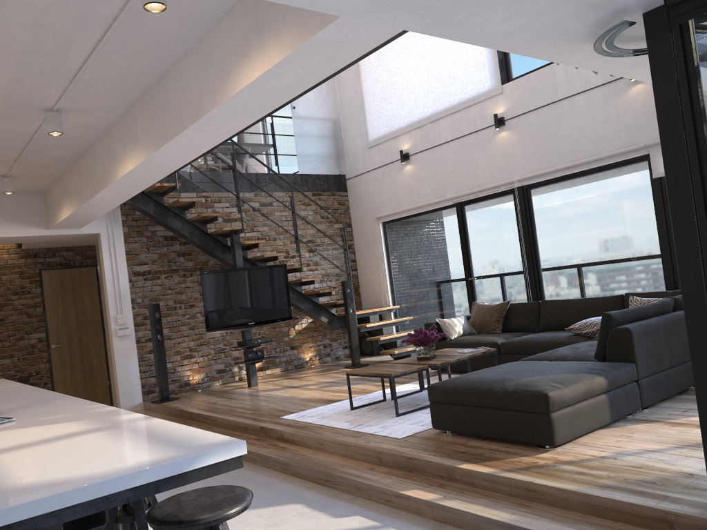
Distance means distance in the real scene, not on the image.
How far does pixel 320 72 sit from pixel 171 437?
213 cm

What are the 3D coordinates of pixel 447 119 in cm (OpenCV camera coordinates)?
(126, -206, 817)

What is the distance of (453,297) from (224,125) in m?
5.19

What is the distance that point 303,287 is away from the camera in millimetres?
9319

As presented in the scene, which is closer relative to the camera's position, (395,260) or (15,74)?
(15,74)

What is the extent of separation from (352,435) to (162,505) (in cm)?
258

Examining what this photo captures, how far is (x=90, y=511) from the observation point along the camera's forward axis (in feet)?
4.57

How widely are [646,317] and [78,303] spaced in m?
7.65

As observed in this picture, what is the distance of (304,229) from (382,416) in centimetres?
381

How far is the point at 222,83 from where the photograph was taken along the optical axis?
3.47 m

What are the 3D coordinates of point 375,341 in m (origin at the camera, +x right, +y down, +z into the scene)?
(0.32, 0.98, 8.93)

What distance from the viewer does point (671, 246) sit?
608 cm

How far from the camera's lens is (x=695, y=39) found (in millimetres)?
2417

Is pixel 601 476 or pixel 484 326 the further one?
pixel 484 326

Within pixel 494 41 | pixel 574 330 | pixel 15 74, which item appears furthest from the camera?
pixel 574 330

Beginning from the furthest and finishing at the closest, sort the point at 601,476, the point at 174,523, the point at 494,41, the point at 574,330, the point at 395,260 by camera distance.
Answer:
1. the point at 395,260
2. the point at 574,330
3. the point at 601,476
4. the point at 494,41
5. the point at 174,523

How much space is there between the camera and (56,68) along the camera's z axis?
12.5 feet

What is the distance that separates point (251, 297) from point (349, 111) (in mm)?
3784

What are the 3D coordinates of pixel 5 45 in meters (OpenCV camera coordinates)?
(-1.94, -1.28, 3.41)

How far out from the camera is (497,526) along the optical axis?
114 inches

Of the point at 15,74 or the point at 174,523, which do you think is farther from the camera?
the point at 15,74

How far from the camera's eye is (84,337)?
29.5ft

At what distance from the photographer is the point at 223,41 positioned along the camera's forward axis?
11.2 ft
